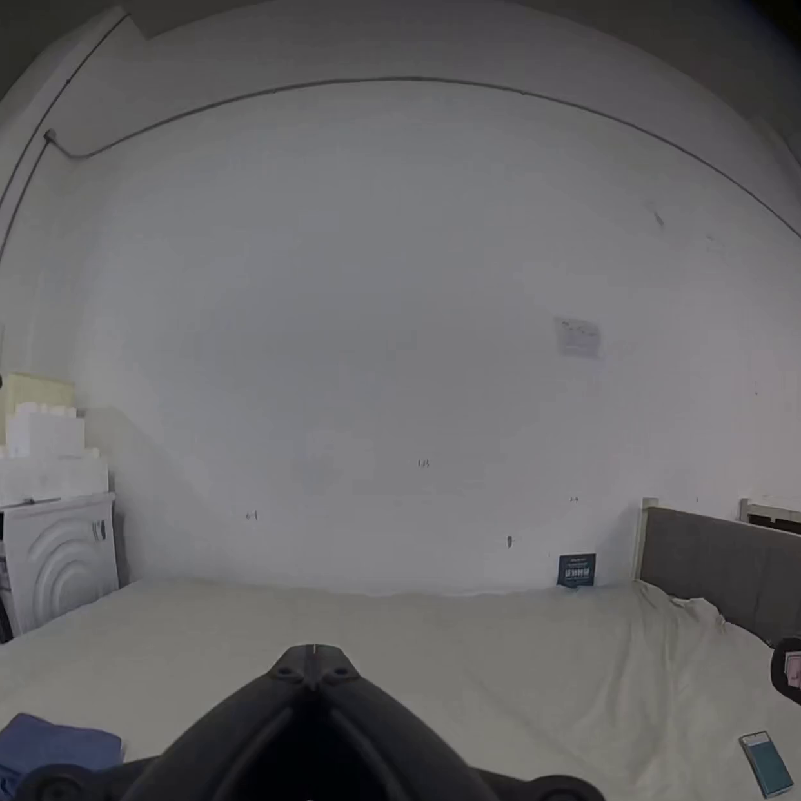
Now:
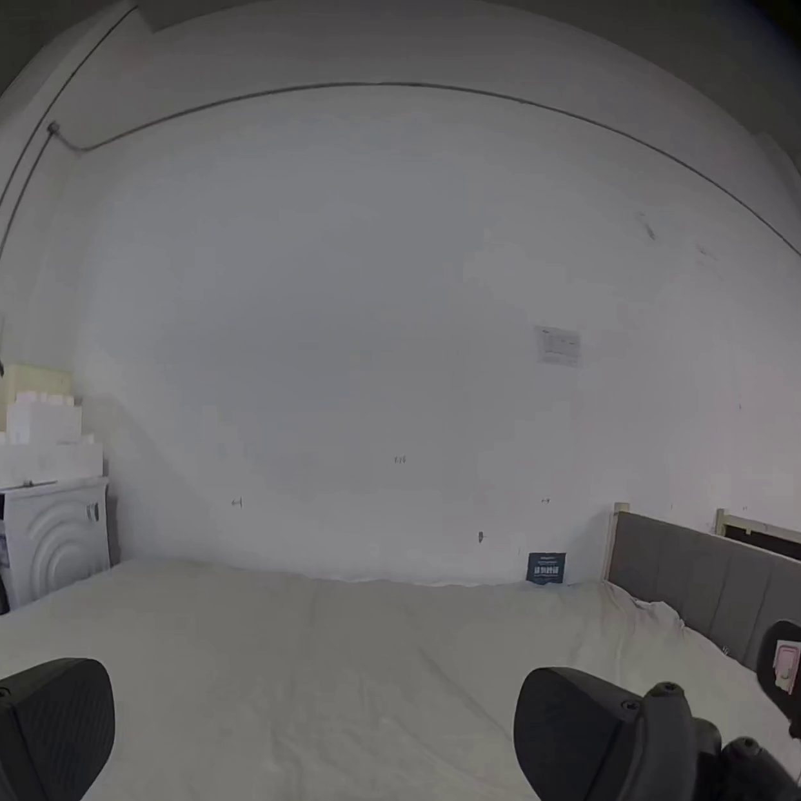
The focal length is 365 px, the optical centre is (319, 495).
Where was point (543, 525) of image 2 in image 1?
[571, 525]
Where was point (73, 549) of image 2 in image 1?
[79, 570]
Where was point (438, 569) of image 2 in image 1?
[467, 578]
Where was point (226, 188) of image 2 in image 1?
[228, 191]
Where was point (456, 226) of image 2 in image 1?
[466, 220]
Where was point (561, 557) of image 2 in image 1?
[591, 558]
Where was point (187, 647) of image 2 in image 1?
[206, 676]
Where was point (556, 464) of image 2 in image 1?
[583, 462]
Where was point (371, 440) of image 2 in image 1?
[391, 445]
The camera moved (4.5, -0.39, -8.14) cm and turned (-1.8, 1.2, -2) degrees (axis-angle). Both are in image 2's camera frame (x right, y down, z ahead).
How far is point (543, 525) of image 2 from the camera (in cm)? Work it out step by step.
Same point in image 1: (571, 525)
Lens distortion: too large to triangulate
Depth by eye ≈ 129.6 cm
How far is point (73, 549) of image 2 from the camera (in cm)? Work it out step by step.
Same point in image 1: (79, 570)
Lens distortion: too large to triangulate
Depth by eye ≈ 122.4 cm
